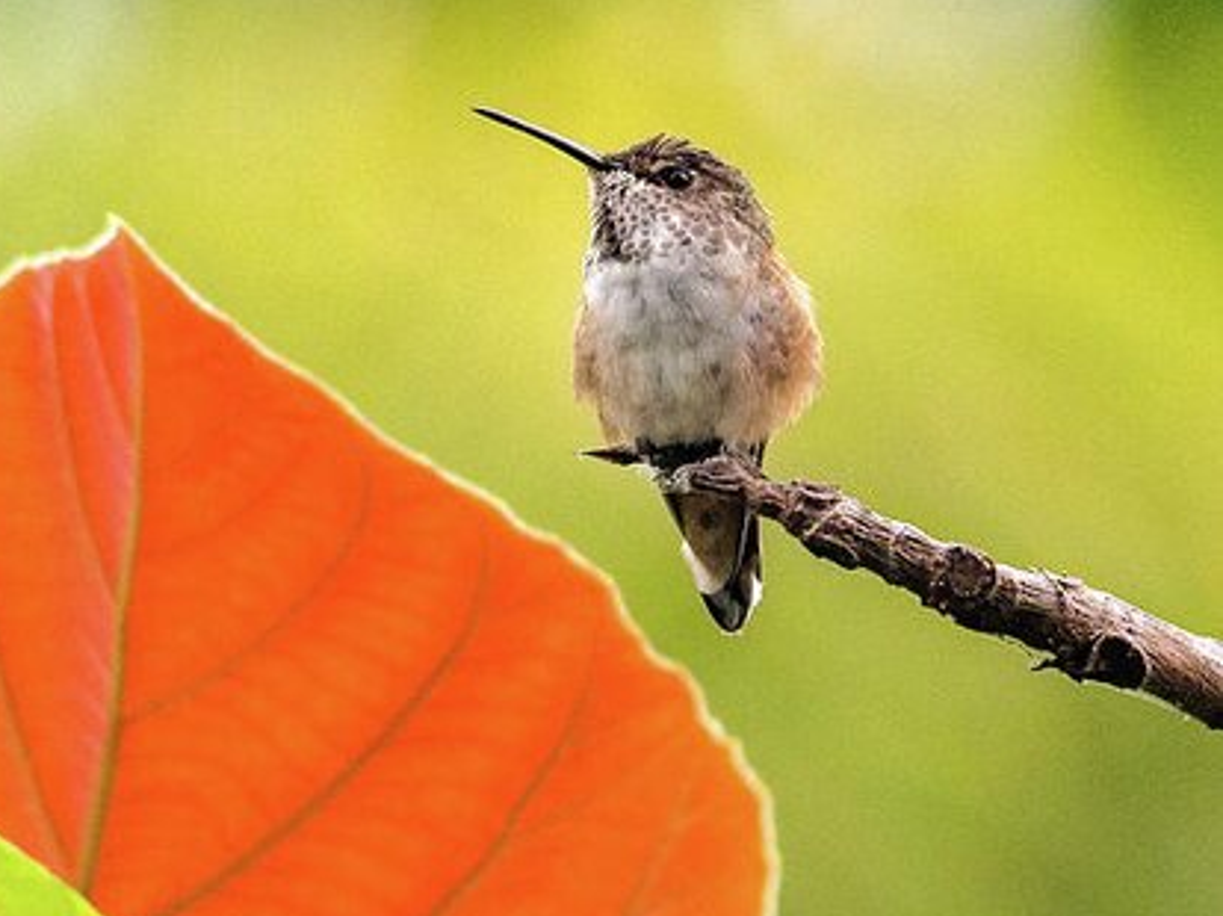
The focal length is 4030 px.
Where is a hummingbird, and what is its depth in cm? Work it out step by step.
Location: (689, 335)
Opposite edges: (648, 140), (748, 619)
Apparent size = sqrt((748 - 648)^2 + (619 - 140)^2) = 489 px
Physical size: about 6.0 cm
Distance from the camera = focal length * physical size / apparent size = 4030 * 6.0 / 489 = 49.4 cm
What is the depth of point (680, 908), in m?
0.285
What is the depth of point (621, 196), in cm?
54.2
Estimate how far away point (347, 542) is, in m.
0.284
